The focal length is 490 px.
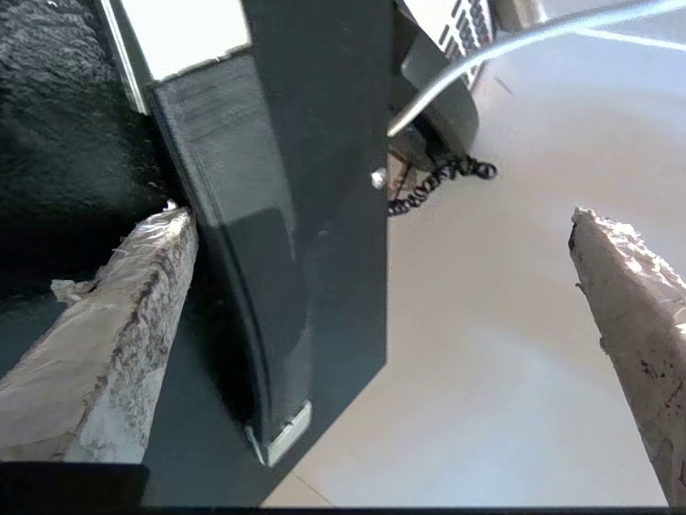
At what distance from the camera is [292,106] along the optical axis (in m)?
0.130

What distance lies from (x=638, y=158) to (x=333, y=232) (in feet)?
1.203

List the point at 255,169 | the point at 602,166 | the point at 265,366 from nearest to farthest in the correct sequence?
1. the point at 255,169
2. the point at 265,366
3. the point at 602,166

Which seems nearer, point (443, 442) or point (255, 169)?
point (255, 169)

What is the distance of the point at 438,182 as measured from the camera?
1.598ft

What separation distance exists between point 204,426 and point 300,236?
7.2 centimetres

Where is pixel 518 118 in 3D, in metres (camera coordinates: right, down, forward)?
(0.168, -0.133, 0.469)

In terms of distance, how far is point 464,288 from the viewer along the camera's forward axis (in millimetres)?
474

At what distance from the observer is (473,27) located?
0.430 metres

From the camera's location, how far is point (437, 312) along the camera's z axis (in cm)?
48.5

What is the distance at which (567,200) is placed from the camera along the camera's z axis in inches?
17.28

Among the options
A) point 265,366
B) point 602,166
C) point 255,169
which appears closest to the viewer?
point 255,169

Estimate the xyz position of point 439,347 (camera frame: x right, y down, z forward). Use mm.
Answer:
(94, 88, 480)

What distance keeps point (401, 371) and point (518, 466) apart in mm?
135

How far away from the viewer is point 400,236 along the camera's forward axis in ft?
1.688

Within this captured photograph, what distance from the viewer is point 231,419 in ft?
0.559

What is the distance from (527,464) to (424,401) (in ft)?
0.348

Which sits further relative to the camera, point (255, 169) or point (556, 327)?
point (556, 327)

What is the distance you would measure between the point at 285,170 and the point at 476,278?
368 mm

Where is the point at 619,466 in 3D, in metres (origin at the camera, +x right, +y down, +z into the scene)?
(0.224, 0.170, 0.394)

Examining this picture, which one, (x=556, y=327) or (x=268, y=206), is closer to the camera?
(x=268, y=206)

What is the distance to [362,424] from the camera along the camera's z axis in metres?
0.510

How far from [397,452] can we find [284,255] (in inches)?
15.85
